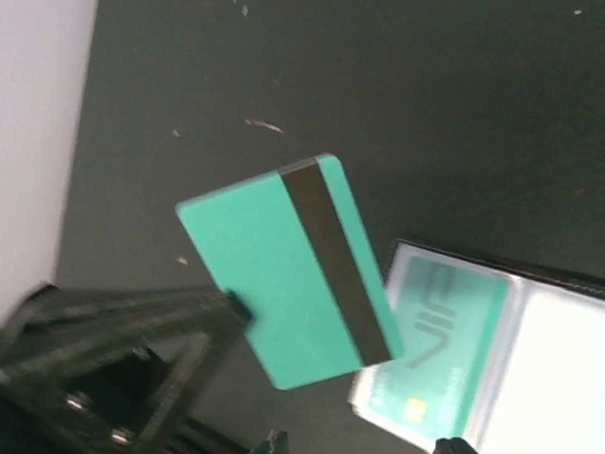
Query: quick one: does the teal VIP card located at 280,240 move right or left to get to the teal credit card located at 449,304?
Result: Right
Query: Please say whether the teal VIP card located at 280,240 is narrow enough for gripper fingers that open to 10 cm. True or false?
Result: True
Query: When the teal VIP card located at 280,240 is the comparison point, does the teal credit card located at 449,304 sit farther from the camera or closer to it?
Result: Farther
